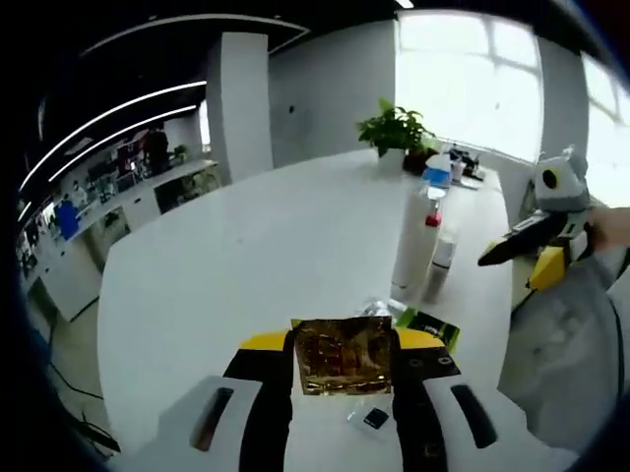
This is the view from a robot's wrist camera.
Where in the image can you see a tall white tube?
(x=412, y=247)
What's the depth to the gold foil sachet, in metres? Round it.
~0.10m
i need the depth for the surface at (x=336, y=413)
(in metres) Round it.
~0.18m
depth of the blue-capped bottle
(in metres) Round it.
~0.80m
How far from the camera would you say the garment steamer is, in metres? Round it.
not visible
